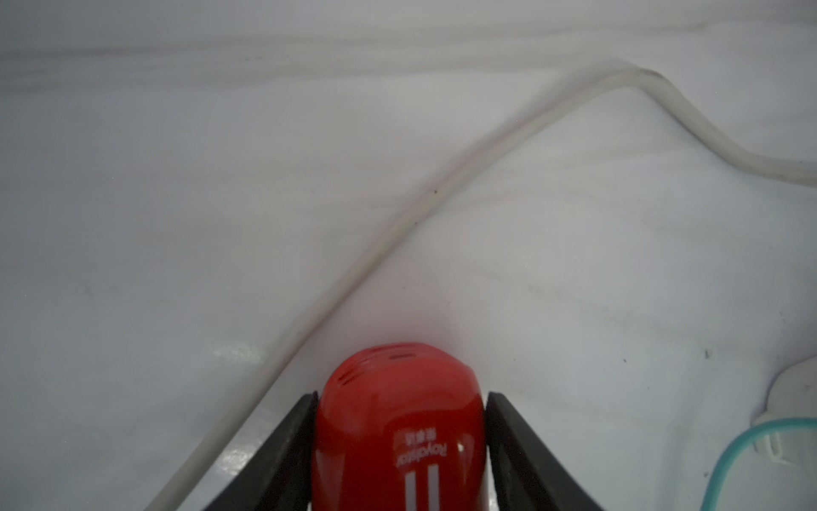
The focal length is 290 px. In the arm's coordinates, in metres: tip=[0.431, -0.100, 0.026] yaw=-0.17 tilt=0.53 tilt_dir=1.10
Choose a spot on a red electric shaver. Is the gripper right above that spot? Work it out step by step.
Red electric shaver: at (398, 433)
Spot straight below the gripper: (405, 411)
Error right in the picture ~ -0.005 m
Error up in the picture ~ 0.008 m, ignoring height (the point only appears below the landing spot because of the viewpoint)
Picture right, in the arm's axes = (cos(yaw), sin(yaw)) = (cos(-0.17), sin(-0.17)) = (0.986, -0.169)
Picture up, in the arm's axes = (-sin(yaw), cos(yaw)) = (0.169, 0.986)
Move = error right * picture right + error up * picture up = -0.005 * (0.986, -0.169) + 0.008 * (0.169, 0.986) = (-0.004, 0.009) m
Goal = tip + move = (0.431, -0.100) + (-0.004, 0.009) = (0.427, -0.091) m
Distance to move = sqrt((-0.004)**2 + 0.009**2) = 0.010 m
Lined up (within 0.02 m)? 0.010 < 0.02, so yes
